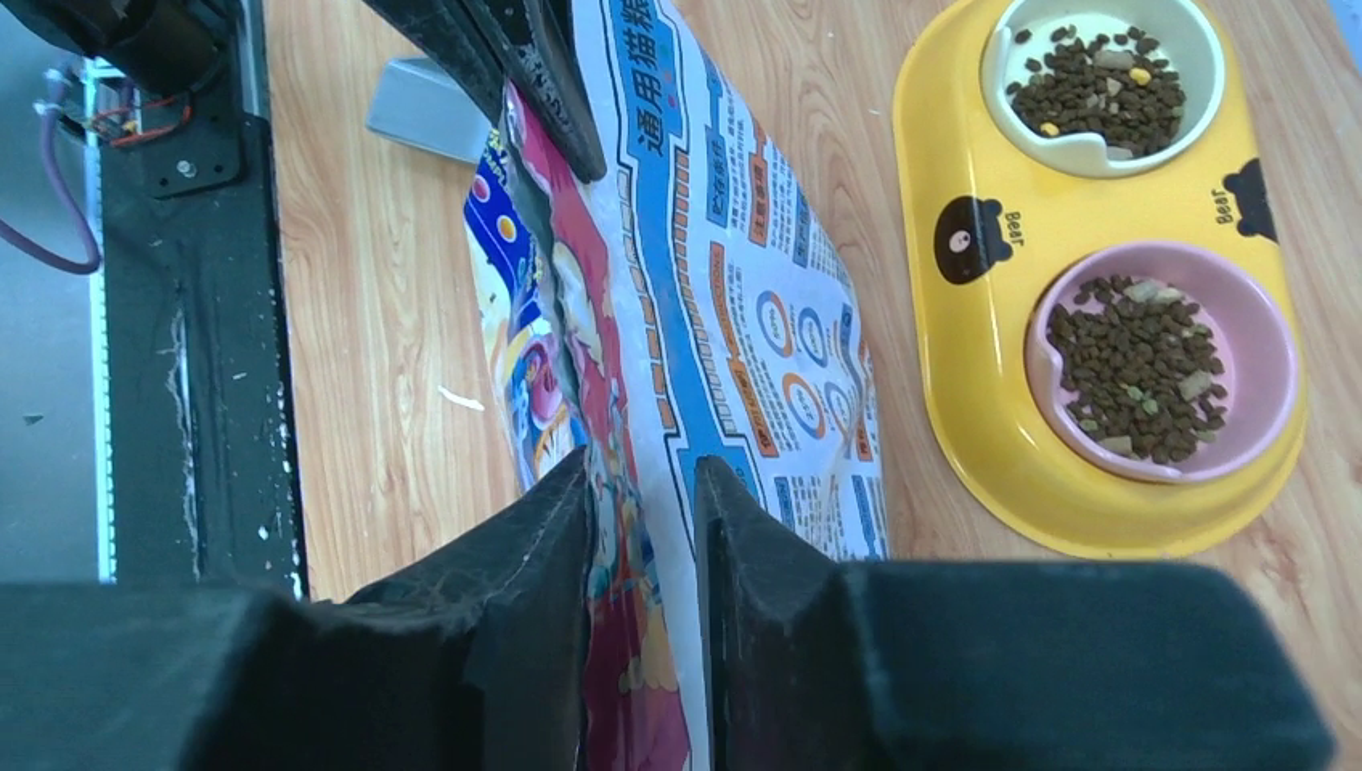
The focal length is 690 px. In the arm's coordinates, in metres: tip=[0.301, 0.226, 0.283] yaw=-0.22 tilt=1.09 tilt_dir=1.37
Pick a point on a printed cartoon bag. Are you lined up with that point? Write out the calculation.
Printed cartoon bag: pixel (723, 320)
Spot straight below the gripper: (647, 465)
Offset right in the image ≈ 0.019 m
Offset up in the image ≈ 0.045 m
Image right, in the arm's axes = (cos(yaw), sin(yaw)) = (cos(-0.22), sin(-0.22)) = (0.976, -0.218)
Image up, in the arm's axes = (-sin(yaw), cos(yaw)) = (0.218, 0.976)
Move = offset right * image right + offset up * image up = 0.019 * (0.976, -0.218) + 0.045 * (0.218, 0.976) = (0.028, 0.040) m
New position = tip + move = (0.301, 0.226) + (0.028, 0.040) = (0.329, 0.266) m
Distance to move = sqrt(0.028^2 + 0.040^2) = 0.049 m
Lined up (within 0.02 m)? 0.049 >= 0.02, so no
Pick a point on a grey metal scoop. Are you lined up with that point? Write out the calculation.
Grey metal scoop: pixel (421, 108)
Spot straight below the gripper: (647, 465)
Offset right in the image ≈ -0.171 m
Offset up in the image ≈ 0.258 m
Image right, in the arm's axes = (cos(yaw), sin(yaw)) = (cos(-0.22), sin(-0.22)) = (0.976, -0.218)
Image up, in the arm's axes = (-sin(yaw), cos(yaw)) = (0.218, 0.976)
Move = offset right * image right + offset up * image up = -0.171 * (0.976, -0.218) + 0.258 * (0.218, 0.976) = (-0.111, 0.289) m
New position = tip + move = (0.301, 0.226) + (-0.111, 0.289) = (0.190, 0.515) m
Distance to move = sqrt((-0.111)^2 + 0.289^2) = 0.310 m
Lined up (within 0.02 m)? 0.310 >= 0.02, so no
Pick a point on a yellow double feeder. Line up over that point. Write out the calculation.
Yellow double feeder: pixel (964, 320)
Spot straight below the gripper: (647, 465)
Offset right in the image ≈ 0.160 m
Offset up in the image ≈ 0.102 m
Image right, in the arm's axes = (cos(yaw), sin(yaw)) = (cos(-0.22), sin(-0.22)) = (0.976, -0.218)
Image up, in the arm's axes = (-sin(yaw), cos(yaw)) = (0.218, 0.976)
Move = offset right * image right + offset up * image up = 0.160 * (0.976, -0.218) + 0.102 * (0.218, 0.976) = (0.178, 0.065) m
New position = tip + move = (0.301, 0.226) + (0.178, 0.065) = (0.479, 0.291) m
Distance to move = sqrt(0.178^2 + 0.065^2) = 0.189 m
Lined up before moving (within 0.02 m)? 0.189 >= 0.02, so no
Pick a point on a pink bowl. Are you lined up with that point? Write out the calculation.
Pink bowl: pixel (1145, 362)
Spot straight below the gripper: (647, 465)
Offset right in the image ≈ 0.252 m
Offset up in the image ≈ 0.075 m
Image right, in the arm's axes = (cos(yaw), sin(yaw)) = (cos(-0.22), sin(-0.22)) = (0.976, -0.218)
Image up, in the arm's axes = (-sin(yaw), cos(yaw)) = (0.218, 0.976)
Move = offset right * image right + offset up * image up = 0.252 * (0.976, -0.218) + 0.075 * (0.218, 0.976) = (0.262, 0.018) m
New position = tip + move = (0.301, 0.226) + (0.262, 0.018) = (0.563, 0.244) m
Distance to move = sqrt(0.262^2 + 0.018^2) = 0.263 m
Lined up (within 0.02 m)? 0.263 >= 0.02, so no
